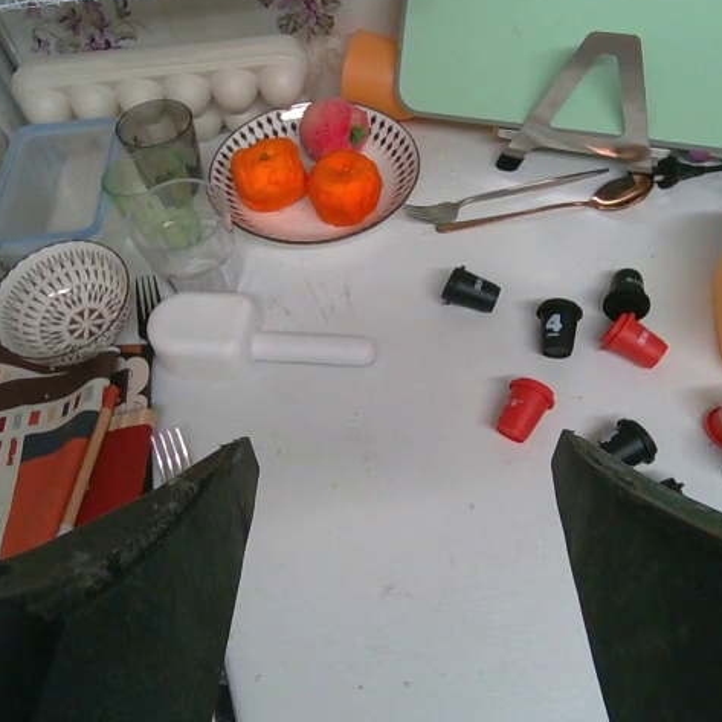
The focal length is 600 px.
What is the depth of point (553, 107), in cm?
55.9
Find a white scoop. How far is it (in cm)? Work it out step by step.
Pixel: (206, 336)
Edges: (148, 337), (365, 337)
Size in pixels = 365 - 148 = 217 px
Actual size ~ 17.5 cm
Distance = focal length * actual size / size in pixels = 600 * 17.5 / 217 = 48.4 cm
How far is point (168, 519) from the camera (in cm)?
9.6
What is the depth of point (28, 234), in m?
0.553
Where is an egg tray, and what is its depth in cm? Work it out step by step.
Pixel: (231, 81)
Edges: (22, 108), (306, 81)
Size in pixels = sqrt((306 - 22)**2 + (108 - 81)**2) = 285 px
Actual size ~ 28.6 cm
Distance = focal length * actual size / size in pixels = 600 * 28.6 / 285 = 60.2 cm
